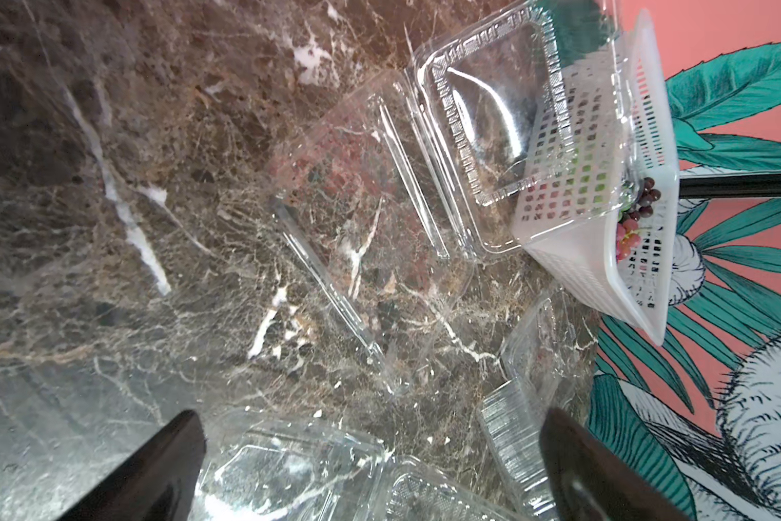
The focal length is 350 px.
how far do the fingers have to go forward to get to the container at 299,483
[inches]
2.3
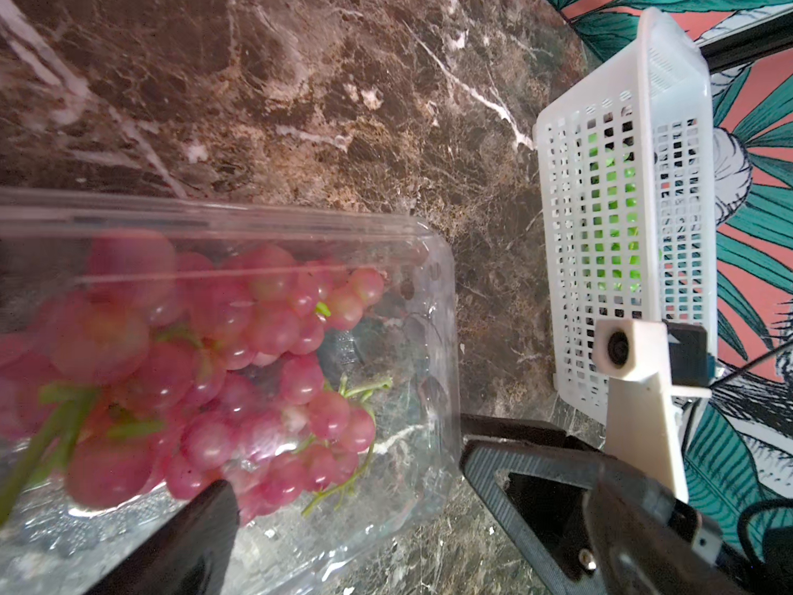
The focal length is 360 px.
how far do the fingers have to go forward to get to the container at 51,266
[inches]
2.2
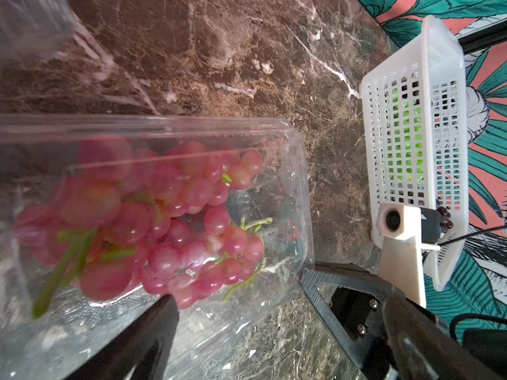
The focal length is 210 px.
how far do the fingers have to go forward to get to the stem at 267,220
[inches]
4.8
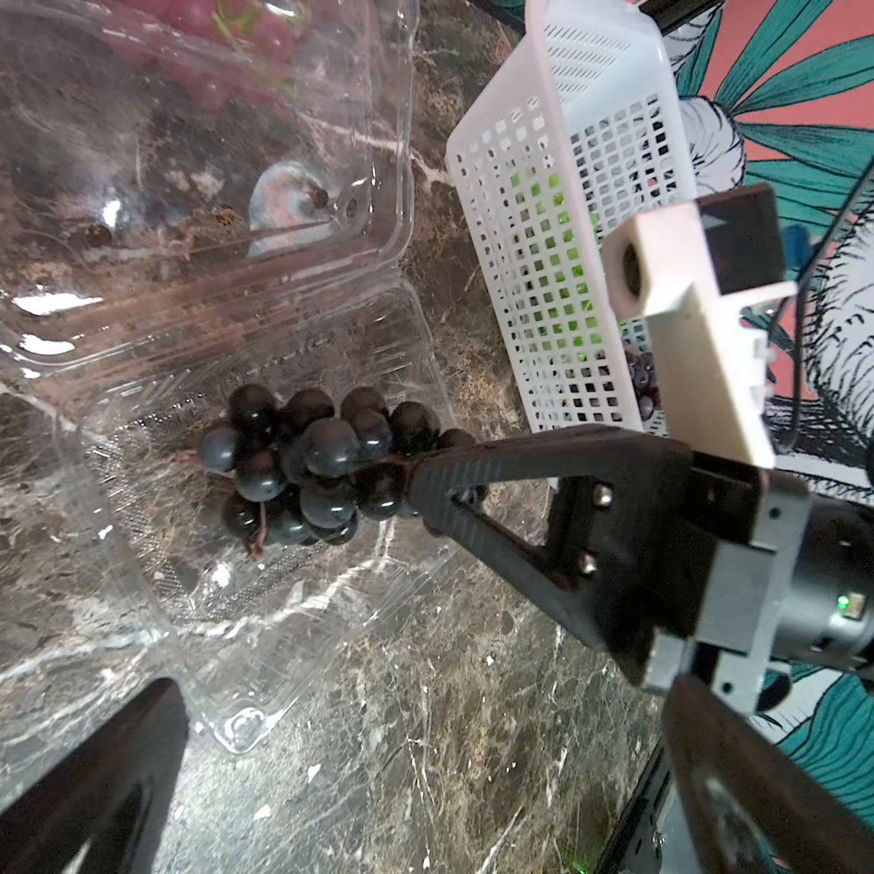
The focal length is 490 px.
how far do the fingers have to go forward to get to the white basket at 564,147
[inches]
9.8
